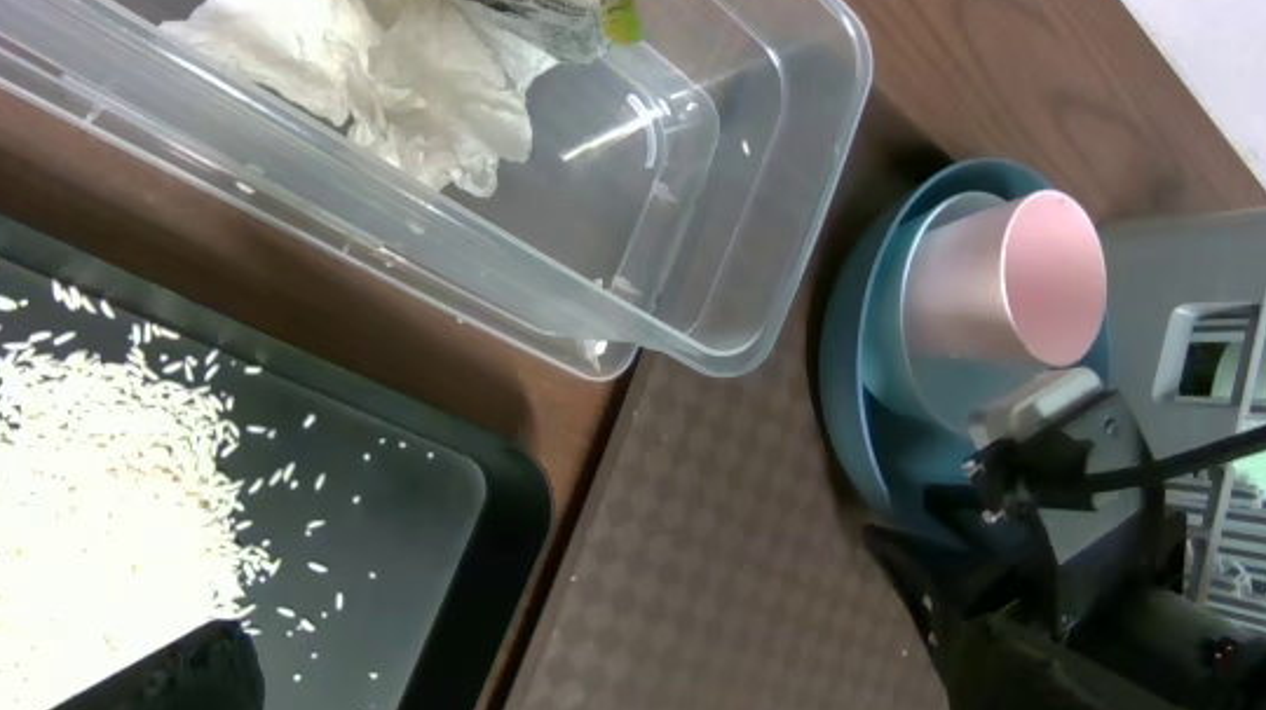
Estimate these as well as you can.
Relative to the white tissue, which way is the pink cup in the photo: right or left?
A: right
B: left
A

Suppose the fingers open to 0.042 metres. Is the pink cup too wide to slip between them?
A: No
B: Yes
B

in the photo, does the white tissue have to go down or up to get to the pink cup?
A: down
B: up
A

